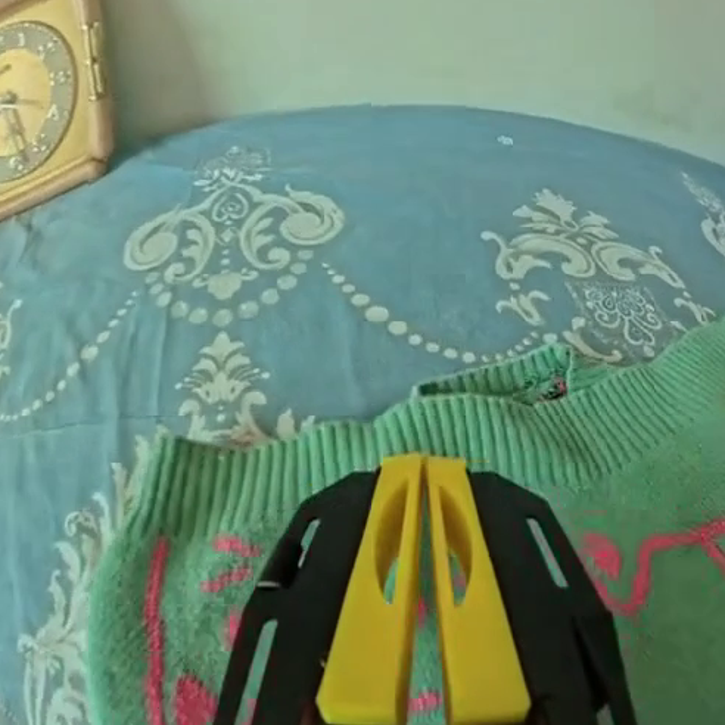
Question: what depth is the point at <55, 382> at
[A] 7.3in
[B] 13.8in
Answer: B

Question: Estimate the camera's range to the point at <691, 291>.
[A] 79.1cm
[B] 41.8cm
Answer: B

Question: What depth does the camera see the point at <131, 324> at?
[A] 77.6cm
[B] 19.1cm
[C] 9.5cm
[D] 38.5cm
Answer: D

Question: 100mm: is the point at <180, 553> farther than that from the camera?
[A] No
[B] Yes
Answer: B

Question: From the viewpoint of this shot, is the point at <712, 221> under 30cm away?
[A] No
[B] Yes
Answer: A

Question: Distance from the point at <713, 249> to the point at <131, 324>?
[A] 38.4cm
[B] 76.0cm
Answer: B

